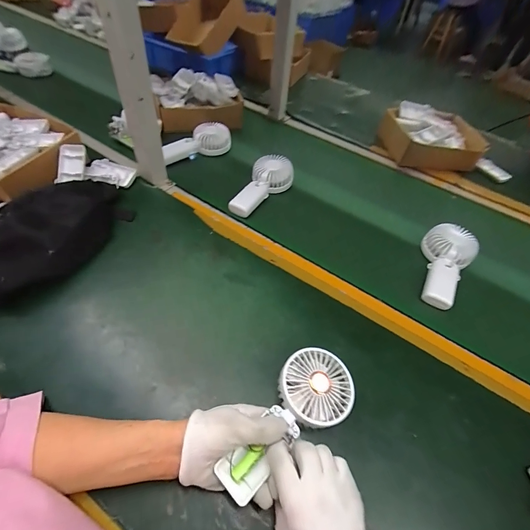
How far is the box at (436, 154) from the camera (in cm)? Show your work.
Edge pixels: (378, 138), (487, 142)
True size ≈ 28.9 cm
Apparent size = √((487 − 378)² + (142 − 138)²) = 109 px
Focal length ≈ 300 px
Depth = focal length × true size / apparent size = 300 × 28.9 / 109 = 79.5 cm
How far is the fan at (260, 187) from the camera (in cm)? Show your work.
Edge pixels: (227, 206), (291, 162)
True size ≈ 16.1 cm
Apparent size = √((291 − 227)² + (206 − 162)²) = 78 px
Depth = focal length × true size / apparent size = 300 × 16.1 / 78 = 61.9 cm
